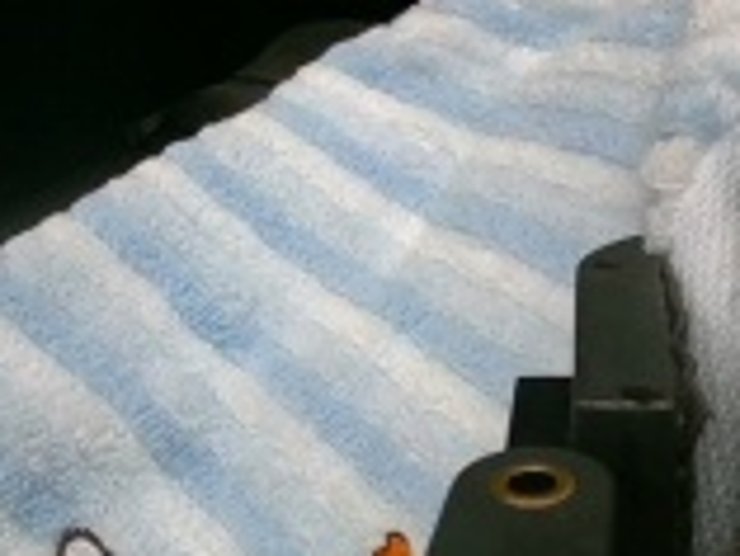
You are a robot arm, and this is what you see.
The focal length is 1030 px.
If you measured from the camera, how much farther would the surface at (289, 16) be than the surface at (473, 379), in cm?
147.0
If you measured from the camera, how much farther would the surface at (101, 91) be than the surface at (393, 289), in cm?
134.9
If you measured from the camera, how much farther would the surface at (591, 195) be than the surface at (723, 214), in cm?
5.3
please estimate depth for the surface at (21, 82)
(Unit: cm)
144.4
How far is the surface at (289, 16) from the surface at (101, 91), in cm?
29.5
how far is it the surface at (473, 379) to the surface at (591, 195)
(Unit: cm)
3.6
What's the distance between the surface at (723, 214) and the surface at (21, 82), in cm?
144.1
